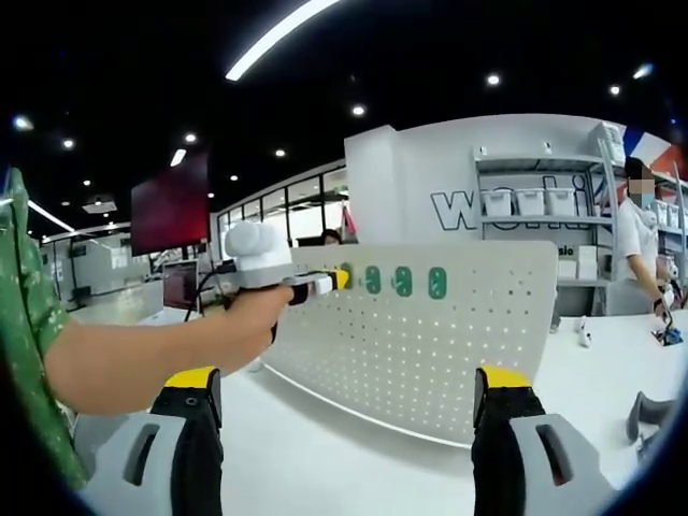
Prompt: Depth of the spot at pixel (294,418) from the viewer in inches? Reply in plain English.
Response: The spot at pixel (294,418) lies at roughly 16.5 in from the camera.

Prompt: How far does the spot at pixel (377,162) lie from the point of view of this shot in inches? Reply in plain English.
Response: Seen from the camera, the spot at pixel (377,162) lies at a depth of 103.0 in.

Prompt: Checking: how far is the spot at pixel (349,355) from my camera right now in inches? Reply in plain English.
Response: In this image, the depth of the spot at pixel (349,355) is roughly 16.3 in.

Prompt: Say how much deeper the spot at pixel (367,159) sits than the spot at pixel (466,390). (in inches) Reply in plain English.
Response: The distance from the camera to the spot at pixel (367,159) exceeds that to the spot at pixel (466,390) by 95.3 in.

Prompt: Has the spot at pixel (364,393) got more than 40 in of space between it and the camera?
Response: no

